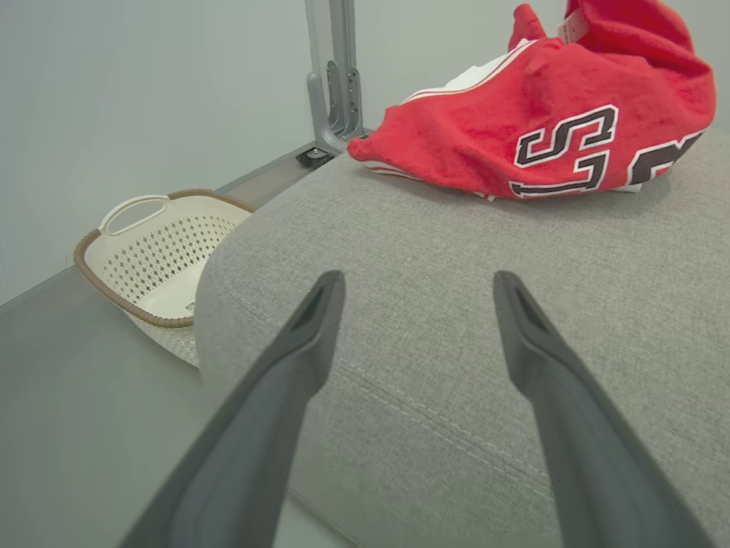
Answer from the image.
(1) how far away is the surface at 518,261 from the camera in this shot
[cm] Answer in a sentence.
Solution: The surface at 518,261 lies at roughly 22.9cm from the camera.
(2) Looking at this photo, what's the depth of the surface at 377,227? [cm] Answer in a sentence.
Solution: The camera is separated from the surface at 377,227 by 26.7cm.
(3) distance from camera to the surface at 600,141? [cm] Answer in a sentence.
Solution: The surface at 600,141 is at a depth of 21.6cm.
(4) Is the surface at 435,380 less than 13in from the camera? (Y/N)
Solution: Y
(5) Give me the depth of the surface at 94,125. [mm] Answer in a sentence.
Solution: Along the camera's viewing axis, the surface at 94,125 is 601mm out.
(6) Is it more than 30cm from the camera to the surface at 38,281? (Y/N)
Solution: Y
